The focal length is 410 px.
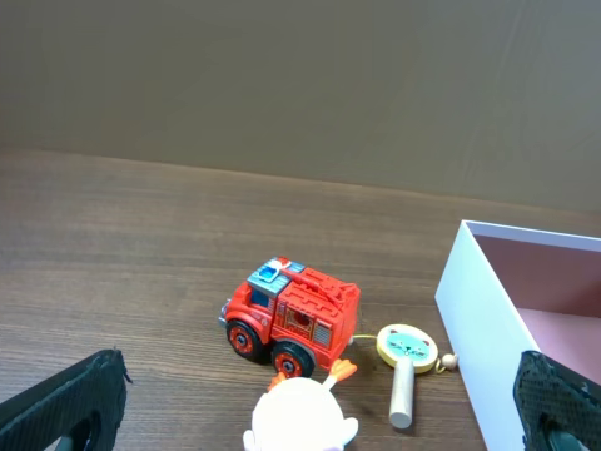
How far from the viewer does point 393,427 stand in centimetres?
27.6

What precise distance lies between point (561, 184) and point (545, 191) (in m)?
0.026

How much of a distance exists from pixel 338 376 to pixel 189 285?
18.3cm

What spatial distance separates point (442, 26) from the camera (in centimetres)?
50.8

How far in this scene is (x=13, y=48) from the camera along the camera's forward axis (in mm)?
537

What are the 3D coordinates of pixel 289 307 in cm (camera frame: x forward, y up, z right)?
(28.2, -5.7, -0.7)

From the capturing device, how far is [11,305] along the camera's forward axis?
1.114 feet

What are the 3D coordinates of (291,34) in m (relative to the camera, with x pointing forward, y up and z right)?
(0.519, 0.243, -0.011)

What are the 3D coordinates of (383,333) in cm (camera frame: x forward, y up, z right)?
(34.2, -9.2, 7.1)

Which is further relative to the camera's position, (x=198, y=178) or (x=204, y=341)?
(x=198, y=178)

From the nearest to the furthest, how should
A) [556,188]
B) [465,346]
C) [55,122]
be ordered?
1. [465,346]
2. [55,122]
3. [556,188]

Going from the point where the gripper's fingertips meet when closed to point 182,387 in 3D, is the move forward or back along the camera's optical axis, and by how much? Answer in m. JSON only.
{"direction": "forward", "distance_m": 0.193}

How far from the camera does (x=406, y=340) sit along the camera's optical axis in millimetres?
337

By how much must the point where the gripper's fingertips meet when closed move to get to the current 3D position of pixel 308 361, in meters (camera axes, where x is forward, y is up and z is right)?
(0.193, -0.062, 0.002)

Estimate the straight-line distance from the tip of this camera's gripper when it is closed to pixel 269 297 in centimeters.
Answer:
20.0

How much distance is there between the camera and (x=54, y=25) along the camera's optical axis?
52.1 centimetres

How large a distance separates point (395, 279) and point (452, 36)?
329mm

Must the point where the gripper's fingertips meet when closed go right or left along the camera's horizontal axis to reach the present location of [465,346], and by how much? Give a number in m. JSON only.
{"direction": "right", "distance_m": 0.126}

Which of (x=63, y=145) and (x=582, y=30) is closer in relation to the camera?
(x=582, y=30)

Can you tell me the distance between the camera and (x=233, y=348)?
0.323m

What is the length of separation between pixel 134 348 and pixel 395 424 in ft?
0.652

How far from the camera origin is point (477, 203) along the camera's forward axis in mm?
620

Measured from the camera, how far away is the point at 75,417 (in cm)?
7.9

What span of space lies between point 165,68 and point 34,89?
7.24 inches

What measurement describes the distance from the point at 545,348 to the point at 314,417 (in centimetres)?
25.3

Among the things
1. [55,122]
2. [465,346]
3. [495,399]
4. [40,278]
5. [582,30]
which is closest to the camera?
[495,399]
